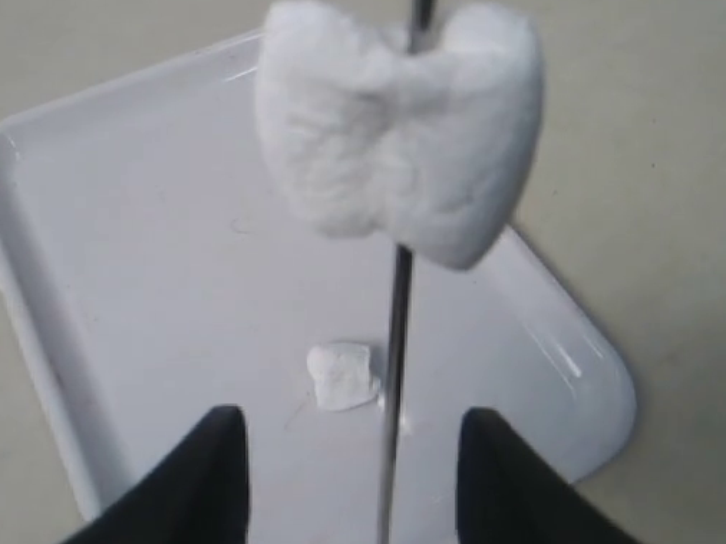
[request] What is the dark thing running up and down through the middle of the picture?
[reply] It is a thin, dark stick or rod.
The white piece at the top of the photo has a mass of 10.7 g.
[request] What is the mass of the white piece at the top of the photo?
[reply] The white piece at the top of the photo has a mass of 10.7 g.
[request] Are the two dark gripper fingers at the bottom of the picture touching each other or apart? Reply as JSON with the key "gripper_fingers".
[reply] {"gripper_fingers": "apart"}
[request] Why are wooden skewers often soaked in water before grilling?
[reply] Soaking them helps keep the wood from burning over the heat.
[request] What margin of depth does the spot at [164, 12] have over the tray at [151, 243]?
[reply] 0.075 m.
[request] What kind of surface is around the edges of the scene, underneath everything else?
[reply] It is a plain, flat surface in a dull greyish-beige colour.
